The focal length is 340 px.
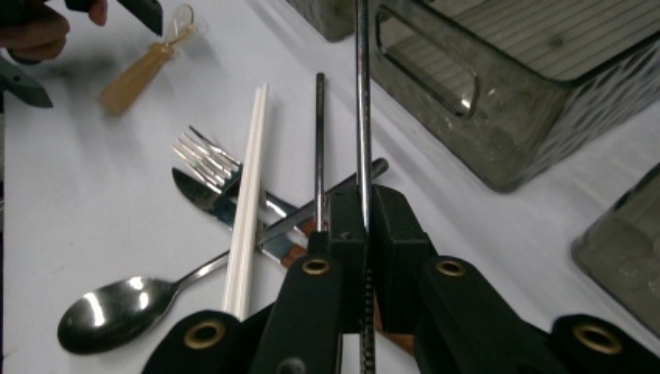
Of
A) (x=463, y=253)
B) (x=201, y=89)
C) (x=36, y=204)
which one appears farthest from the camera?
(x=201, y=89)

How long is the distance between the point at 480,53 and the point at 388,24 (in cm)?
7.9

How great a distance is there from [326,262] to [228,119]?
8.13 inches

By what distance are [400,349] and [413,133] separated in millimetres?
128

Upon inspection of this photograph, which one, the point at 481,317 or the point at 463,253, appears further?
the point at 463,253

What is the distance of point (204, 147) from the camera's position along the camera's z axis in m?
0.23

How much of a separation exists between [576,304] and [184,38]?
35.0cm

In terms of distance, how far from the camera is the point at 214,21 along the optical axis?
329 millimetres

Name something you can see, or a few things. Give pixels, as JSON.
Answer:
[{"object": "steel chopstick", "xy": [361, 94]}]

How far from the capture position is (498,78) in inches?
5.62

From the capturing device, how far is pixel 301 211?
0.610 feet

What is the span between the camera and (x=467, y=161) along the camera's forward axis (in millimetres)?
194

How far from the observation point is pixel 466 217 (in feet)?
0.59

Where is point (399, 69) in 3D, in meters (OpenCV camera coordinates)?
(0.043, -0.073, 0.209)

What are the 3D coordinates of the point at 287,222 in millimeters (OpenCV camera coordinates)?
(-23, 19, 184)

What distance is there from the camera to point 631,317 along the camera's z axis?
0.477 feet

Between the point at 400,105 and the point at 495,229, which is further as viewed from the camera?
the point at 400,105

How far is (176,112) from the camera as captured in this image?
0.26 m
